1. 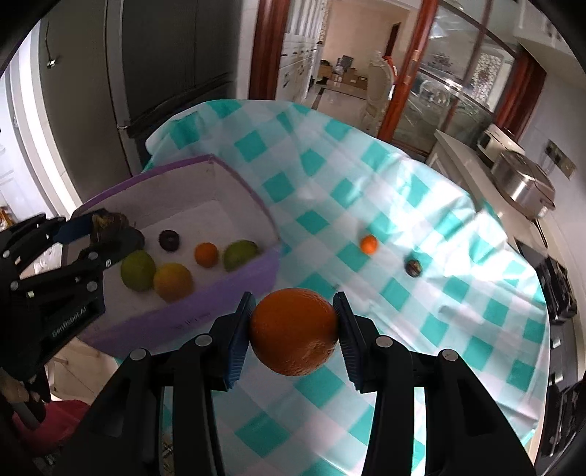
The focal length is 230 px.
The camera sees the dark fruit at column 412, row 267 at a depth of 41.7 cm.
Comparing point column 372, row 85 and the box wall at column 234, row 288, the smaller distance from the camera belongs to the box wall at column 234, row 288.
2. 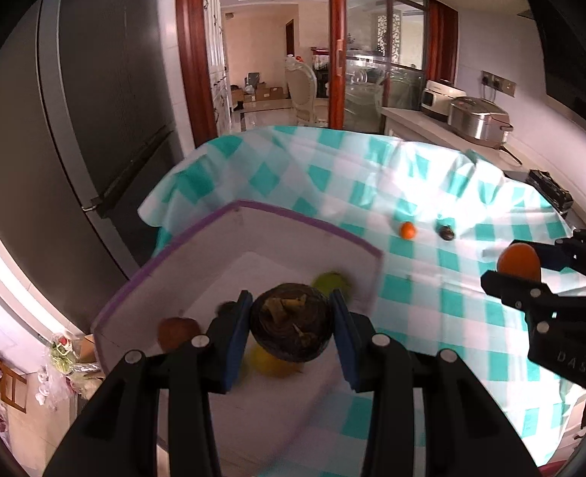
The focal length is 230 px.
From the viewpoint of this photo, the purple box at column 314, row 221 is 32.2 cm away.
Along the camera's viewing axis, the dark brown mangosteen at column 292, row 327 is 9.6 cm out.
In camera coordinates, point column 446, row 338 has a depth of 28.9 cm.
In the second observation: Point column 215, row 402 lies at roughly 23.6 cm from the camera.
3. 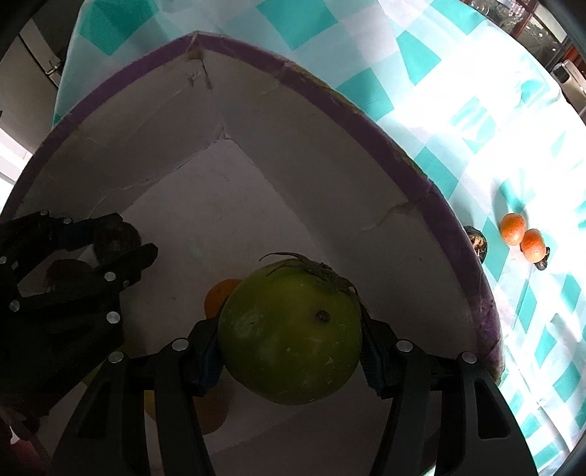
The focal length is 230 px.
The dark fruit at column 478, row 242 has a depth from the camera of 16.2 cm.
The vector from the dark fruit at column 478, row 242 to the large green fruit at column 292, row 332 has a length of 19.7 cm.
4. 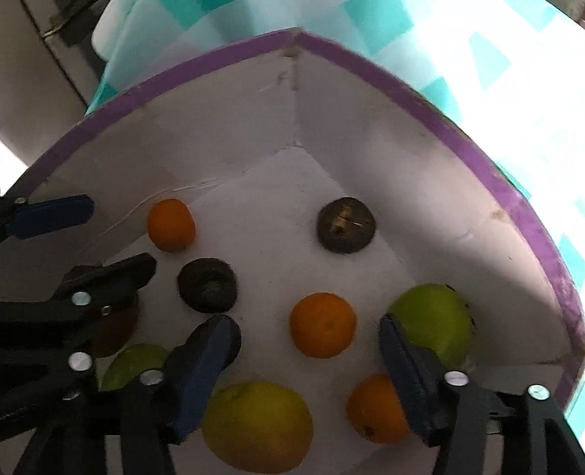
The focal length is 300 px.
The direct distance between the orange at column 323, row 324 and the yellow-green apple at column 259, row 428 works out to 6.9 cm.
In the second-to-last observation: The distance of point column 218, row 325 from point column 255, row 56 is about 12.5 cm.
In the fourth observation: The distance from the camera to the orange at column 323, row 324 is 16.4 cm.
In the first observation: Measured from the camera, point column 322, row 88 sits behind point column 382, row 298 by 333.7 cm.
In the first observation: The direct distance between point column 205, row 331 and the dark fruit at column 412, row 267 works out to 40.3 cm.
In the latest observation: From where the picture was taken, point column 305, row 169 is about 23.9 cm away.
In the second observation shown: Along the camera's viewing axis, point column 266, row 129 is 49.5 cm out.
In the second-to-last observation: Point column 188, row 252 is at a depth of 17.1 cm.
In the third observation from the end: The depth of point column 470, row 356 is 25.6 cm.
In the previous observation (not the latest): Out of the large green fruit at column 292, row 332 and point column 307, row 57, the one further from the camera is point column 307, row 57.
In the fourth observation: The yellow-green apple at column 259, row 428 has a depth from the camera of 12.7 cm.
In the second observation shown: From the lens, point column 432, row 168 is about 45.3 cm away.
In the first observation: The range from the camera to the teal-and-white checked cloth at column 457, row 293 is 37.7 cm.
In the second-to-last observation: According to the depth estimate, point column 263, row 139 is 14.4 cm from the camera.
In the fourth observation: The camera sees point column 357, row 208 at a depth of 20.0 cm.
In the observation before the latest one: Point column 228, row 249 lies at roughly 17.2 cm from the camera.
